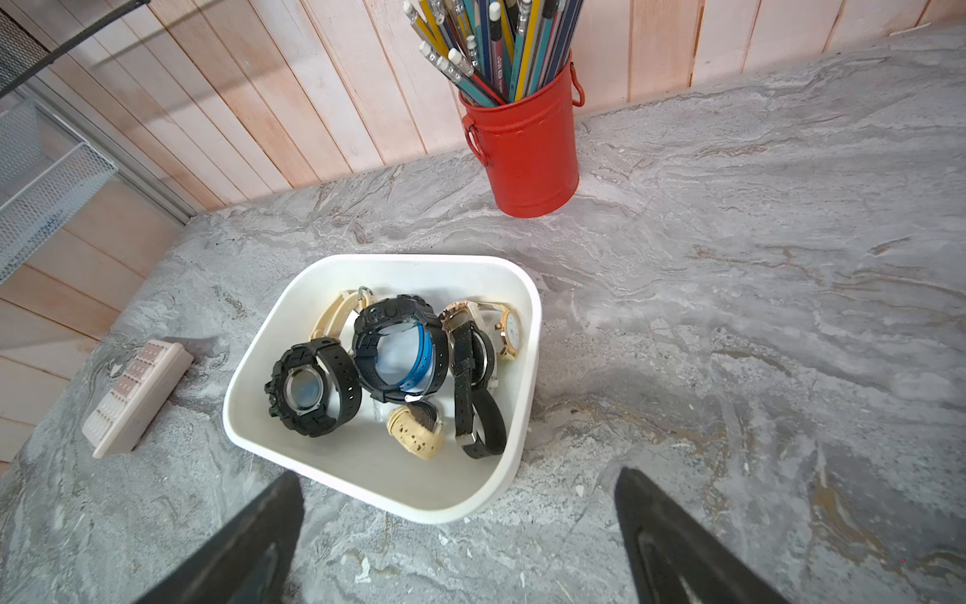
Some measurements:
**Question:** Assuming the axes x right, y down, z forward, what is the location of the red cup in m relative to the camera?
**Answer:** (0.050, -0.124, 0.290)

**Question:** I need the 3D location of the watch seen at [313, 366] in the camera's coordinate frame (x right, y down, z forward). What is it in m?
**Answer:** (-0.127, 0.054, 0.288)

